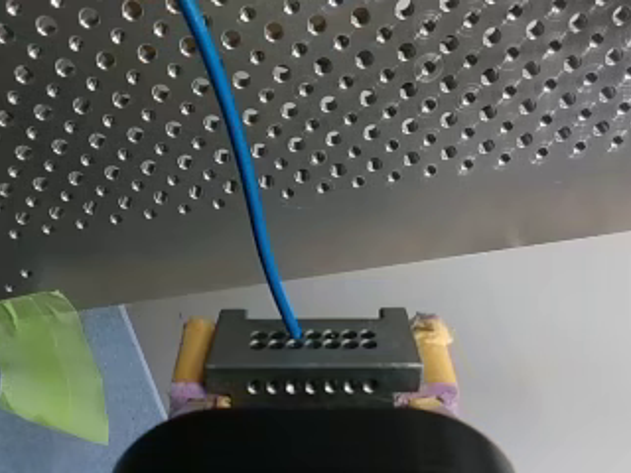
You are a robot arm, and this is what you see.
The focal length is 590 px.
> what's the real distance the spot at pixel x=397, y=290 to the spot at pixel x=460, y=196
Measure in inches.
3.4
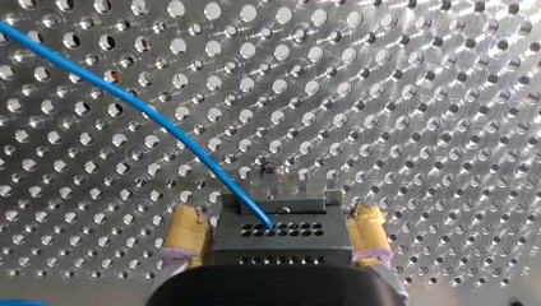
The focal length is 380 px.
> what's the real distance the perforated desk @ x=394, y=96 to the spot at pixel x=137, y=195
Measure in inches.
7.5
